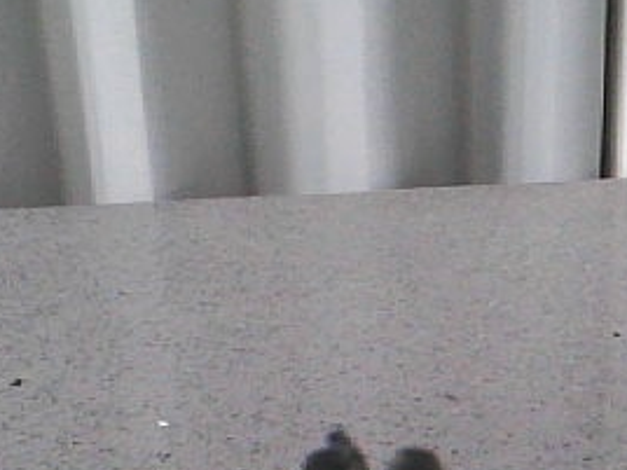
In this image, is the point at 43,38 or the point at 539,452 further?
the point at 43,38

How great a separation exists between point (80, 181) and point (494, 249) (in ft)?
0.854

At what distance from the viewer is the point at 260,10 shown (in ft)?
2.150

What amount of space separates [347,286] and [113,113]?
7.89 inches

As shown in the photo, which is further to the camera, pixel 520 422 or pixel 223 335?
pixel 223 335

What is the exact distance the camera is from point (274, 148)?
2.257 feet

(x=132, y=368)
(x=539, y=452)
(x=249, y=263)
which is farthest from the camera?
(x=249, y=263)

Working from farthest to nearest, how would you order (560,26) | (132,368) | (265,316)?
(560,26) → (265,316) → (132,368)

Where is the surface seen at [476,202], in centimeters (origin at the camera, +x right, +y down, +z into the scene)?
(9.3, -1.9, 65.1)

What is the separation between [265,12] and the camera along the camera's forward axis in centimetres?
65.5

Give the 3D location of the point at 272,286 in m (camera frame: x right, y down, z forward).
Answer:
(-0.020, 0.025, 0.556)

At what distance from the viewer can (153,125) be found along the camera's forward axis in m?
0.669

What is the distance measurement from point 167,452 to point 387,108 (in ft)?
0.997

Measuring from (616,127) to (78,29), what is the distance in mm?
316

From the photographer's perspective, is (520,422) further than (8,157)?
No

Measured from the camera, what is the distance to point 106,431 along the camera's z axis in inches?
17.37

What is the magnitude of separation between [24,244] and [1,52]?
12.0 cm

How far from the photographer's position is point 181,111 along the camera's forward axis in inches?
26.52

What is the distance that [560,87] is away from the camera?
2.157 ft

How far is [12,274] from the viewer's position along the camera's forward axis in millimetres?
586

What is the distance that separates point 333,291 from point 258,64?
0.596ft

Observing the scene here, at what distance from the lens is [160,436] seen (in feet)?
1.428

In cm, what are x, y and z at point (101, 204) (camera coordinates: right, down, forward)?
(-12.6, -1.8, 69.1)
